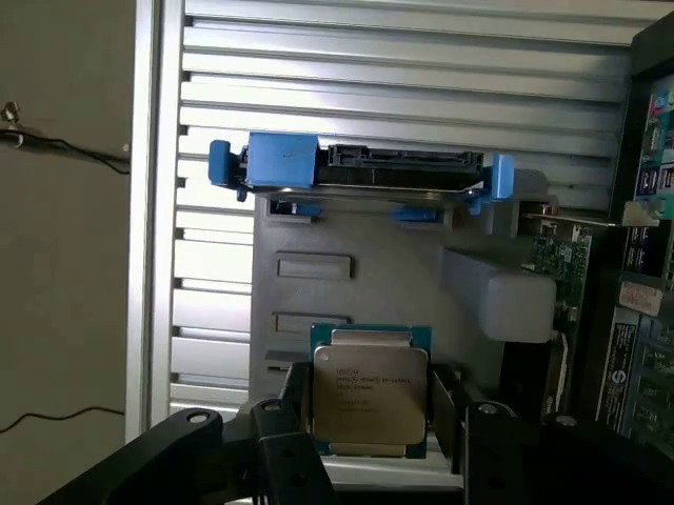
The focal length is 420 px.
**What distance is the grey parts tray at [359, 263] from the camera at?**
30.9 centimeters

**For the log: distance between the hard drive at [359, 169] and the cpu at [368, 402]?**
8.5 centimeters

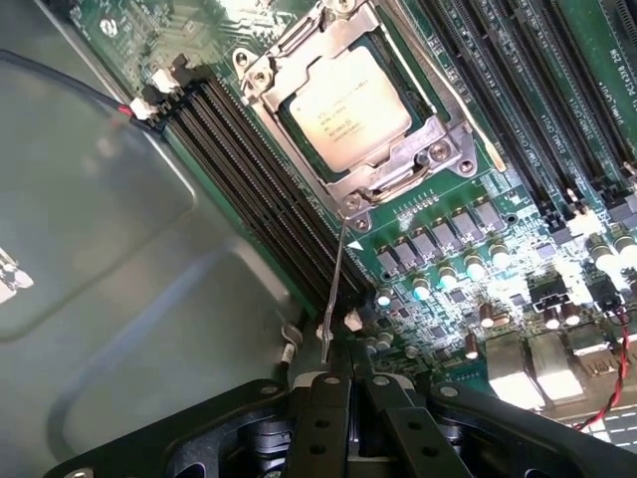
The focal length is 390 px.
**What distance is the point at [557, 129] from the camera at?**
15.1 centimeters

**For the log: distance between the point at [386, 299] and the motherboard at [518, 213]?**
7.6 centimeters

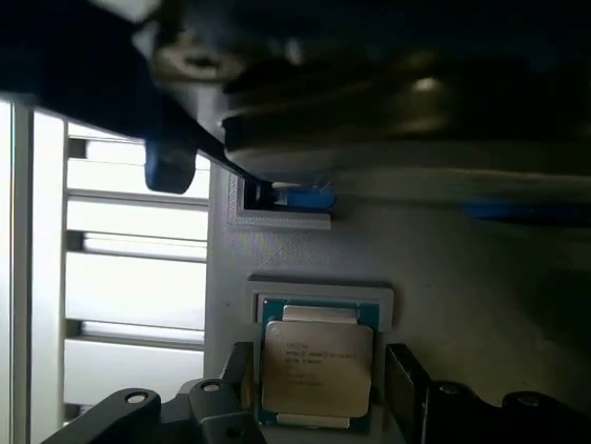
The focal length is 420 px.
**What distance is the point at [224, 216] from the camera at?**
16.5 centimeters

**For the log: distance between the point at [224, 216] and the grey holder at [298, 257]?**
3.4 centimeters

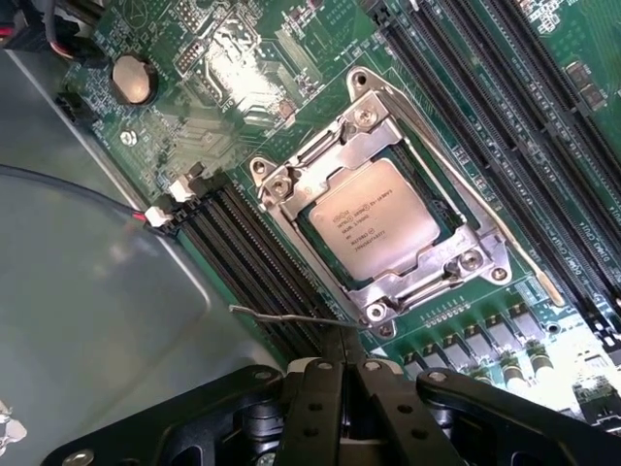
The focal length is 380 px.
**What distance is the small square silver-grey cpu at [376, 218] from the camera at?**
15.5 centimeters

**For the log: distance between the small square silver-grey cpu at [376, 218] and the point at [528, 442]?**
9.4 centimeters

